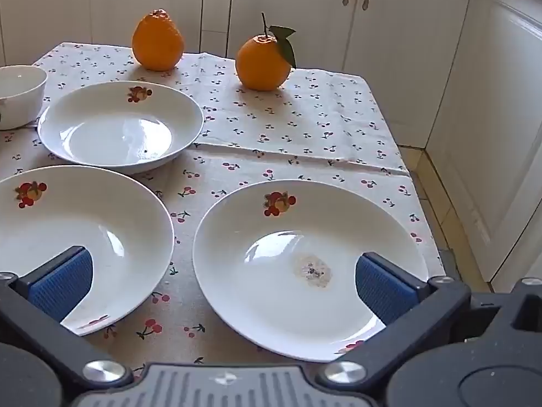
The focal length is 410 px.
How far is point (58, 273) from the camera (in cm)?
10.6
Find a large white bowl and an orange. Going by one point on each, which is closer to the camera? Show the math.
Large white bowl: at (36, 213), depth ≈ 33.1 cm
Orange: at (158, 42), depth ≈ 59.5 cm
Comparison: 33.1 < 59.5
Closer to the camera: large white bowl
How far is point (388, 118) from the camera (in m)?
1.346
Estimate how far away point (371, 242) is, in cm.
33.1
